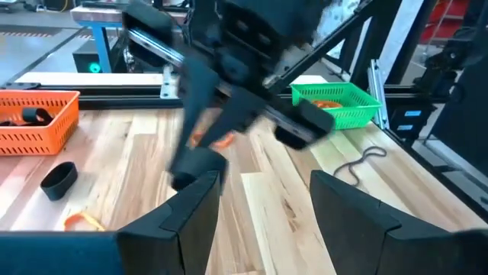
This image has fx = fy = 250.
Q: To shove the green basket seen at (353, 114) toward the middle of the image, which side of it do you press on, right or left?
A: right
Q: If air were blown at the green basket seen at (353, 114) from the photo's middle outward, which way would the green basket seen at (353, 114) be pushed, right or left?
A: right
